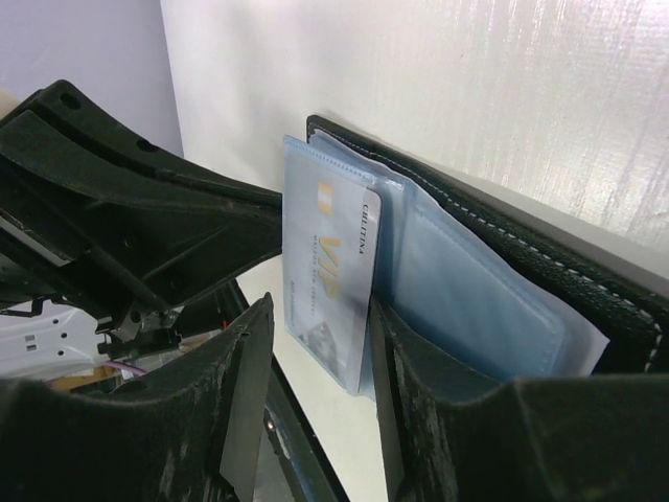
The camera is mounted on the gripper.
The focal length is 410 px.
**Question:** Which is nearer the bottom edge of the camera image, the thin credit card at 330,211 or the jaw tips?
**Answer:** the jaw tips

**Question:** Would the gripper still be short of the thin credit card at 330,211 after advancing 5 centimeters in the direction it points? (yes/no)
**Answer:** no

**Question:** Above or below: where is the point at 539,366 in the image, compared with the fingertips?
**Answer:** below

